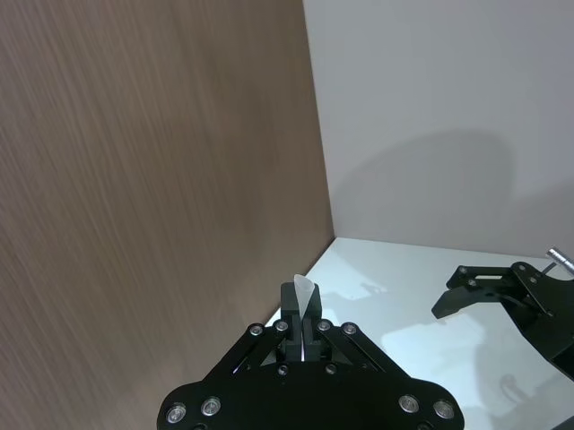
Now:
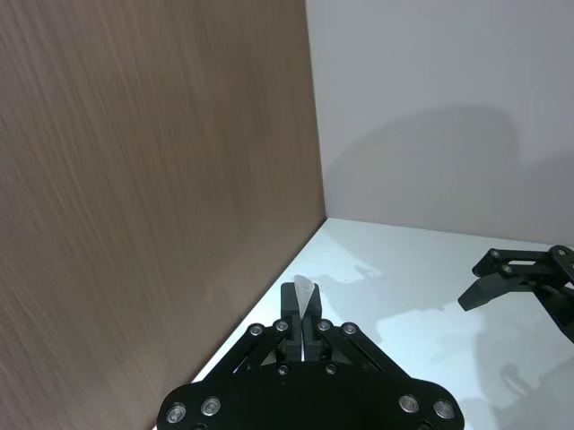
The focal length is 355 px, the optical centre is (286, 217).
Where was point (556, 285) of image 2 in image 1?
[518, 296]
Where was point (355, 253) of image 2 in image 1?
[362, 270]
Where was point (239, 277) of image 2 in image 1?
[252, 294]
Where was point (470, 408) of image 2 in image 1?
[470, 417]
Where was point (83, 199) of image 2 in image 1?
[116, 226]
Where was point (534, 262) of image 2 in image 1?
[500, 277]
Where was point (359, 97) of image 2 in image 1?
[361, 124]
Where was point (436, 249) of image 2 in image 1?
[439, 266]
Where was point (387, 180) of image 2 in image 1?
[390, 201]
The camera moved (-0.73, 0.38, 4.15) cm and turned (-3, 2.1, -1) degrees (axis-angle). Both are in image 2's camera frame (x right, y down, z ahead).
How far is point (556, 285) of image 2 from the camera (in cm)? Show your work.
Match in image 1: (518, 296)
Lens distortion: small
Corrected for the turn = (518, 296) rotated by (3, -2.1, 1) degrees = (496, 279)
Shift in x = 496 - 556 = -60 px
Pixels from centre = 496 - 286 = 210 px
Depth = (focal length · move right - pixels from centre · move ahead) / shift = (355 · (-0.73) - 210 · 4.15) / (-60) = (-259.15 - 871.5) / (-60) = -1130.65 / (-60) = 18.8 cm
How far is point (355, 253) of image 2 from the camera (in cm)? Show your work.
Match in image 1: (362, 270)
Lens distortion: small
Corrected for the turn = (362, 270) rotated by (3, -2.1, 1) degrees = (347, 252)
Shift in x = 347 - 355 = -8 px, too small to triangulate
Estimated depth ≈ 66.0 cm
